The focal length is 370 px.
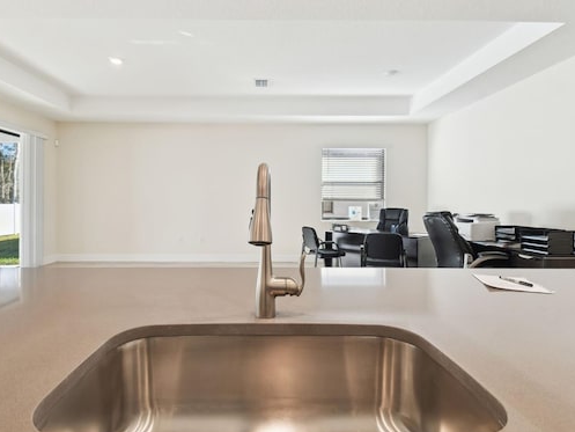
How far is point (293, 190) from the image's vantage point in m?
7.30

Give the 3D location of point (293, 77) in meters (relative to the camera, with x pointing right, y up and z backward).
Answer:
(0.07, 1.96, -5.21)

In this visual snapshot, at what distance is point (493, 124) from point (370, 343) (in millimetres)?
5317

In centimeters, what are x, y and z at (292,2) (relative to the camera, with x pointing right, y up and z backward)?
(3, 157, -271)

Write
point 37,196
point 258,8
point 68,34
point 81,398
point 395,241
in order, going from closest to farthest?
point 81,398 < point 258,8 < point 68,34 < point 395,241 < point 37,196

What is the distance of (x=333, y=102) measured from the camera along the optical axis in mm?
6391

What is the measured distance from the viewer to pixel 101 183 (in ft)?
23.1

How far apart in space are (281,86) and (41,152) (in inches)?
175

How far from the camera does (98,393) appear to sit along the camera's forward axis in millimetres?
687

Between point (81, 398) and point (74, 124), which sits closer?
point (81, 398)

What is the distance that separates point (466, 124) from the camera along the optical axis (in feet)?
19.4

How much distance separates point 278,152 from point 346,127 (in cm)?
142

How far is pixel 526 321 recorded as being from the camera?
90 cm

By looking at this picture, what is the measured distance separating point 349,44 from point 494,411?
4.24 meters

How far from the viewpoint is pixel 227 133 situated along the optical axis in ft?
23.5

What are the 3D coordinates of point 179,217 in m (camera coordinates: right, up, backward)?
(-2.13, -0.02, -7.18)

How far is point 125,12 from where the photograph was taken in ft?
9.02

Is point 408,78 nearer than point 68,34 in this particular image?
No

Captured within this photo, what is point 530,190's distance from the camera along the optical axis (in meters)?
4.49

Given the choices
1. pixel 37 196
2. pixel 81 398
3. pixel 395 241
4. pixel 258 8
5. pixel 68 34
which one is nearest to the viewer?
pixel 81 398

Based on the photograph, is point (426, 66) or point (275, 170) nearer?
point (426, 66)

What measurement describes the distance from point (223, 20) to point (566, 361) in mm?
3416

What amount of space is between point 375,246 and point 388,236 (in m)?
0.19
